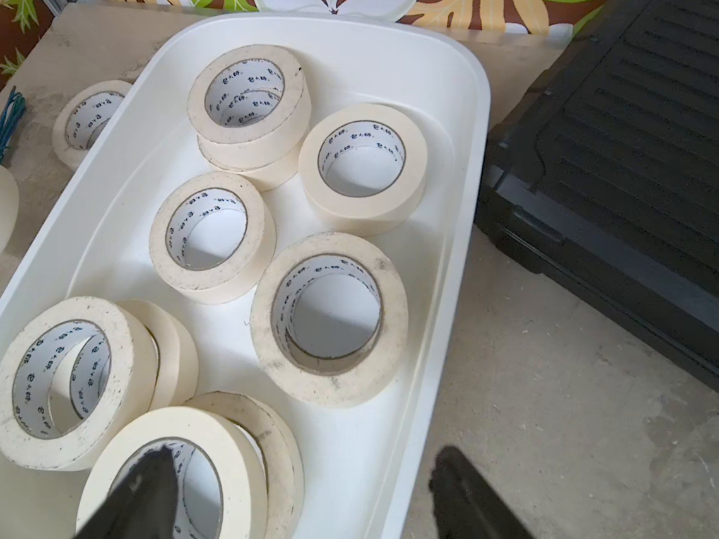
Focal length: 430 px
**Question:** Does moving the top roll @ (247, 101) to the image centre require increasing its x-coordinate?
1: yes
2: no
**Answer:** 1

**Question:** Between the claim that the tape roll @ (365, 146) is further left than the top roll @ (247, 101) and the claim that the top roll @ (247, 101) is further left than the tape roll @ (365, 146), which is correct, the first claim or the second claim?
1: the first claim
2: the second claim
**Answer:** 2

